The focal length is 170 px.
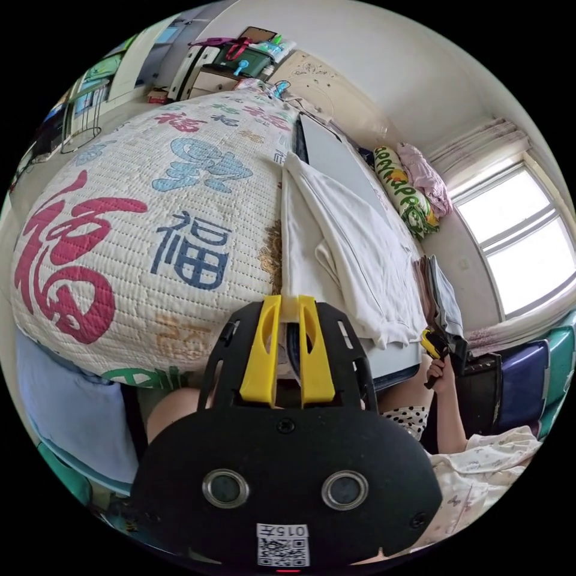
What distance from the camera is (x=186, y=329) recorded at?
238 mm

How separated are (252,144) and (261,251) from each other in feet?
1.63

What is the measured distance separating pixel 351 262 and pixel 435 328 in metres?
1.14

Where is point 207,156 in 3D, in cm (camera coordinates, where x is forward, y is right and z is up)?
(36.3, -24.3, 40.5)

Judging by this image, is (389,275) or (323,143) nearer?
(389,275)

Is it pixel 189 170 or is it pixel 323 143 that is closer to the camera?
pixel 189 170

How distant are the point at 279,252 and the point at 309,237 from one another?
9.6 cm

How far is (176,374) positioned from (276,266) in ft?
1.13

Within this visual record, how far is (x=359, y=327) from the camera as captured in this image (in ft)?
1.35

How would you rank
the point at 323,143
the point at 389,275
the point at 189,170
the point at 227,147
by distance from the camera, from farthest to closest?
the point at 323,143 → the point at 389,275 → the point at 227,147 → the point at 189,170

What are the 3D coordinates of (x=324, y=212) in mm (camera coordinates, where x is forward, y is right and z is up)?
(459, 99, 241)

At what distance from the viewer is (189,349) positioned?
256 millimetres

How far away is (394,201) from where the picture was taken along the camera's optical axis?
194.1 centimetres

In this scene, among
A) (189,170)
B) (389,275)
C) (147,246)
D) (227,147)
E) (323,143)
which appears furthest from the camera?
(323,143)

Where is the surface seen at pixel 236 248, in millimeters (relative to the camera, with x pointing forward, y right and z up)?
(312, -104, 91)

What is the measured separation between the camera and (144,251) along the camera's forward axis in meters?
0.21

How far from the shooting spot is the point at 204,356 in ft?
0.91

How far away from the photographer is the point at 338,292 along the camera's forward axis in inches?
15.89

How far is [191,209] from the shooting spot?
0.935 ft

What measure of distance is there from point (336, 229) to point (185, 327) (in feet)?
1.49

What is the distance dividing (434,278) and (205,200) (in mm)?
1603

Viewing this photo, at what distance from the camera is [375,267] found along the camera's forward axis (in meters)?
0.54

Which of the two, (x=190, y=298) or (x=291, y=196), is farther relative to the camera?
(x=291, y=196)
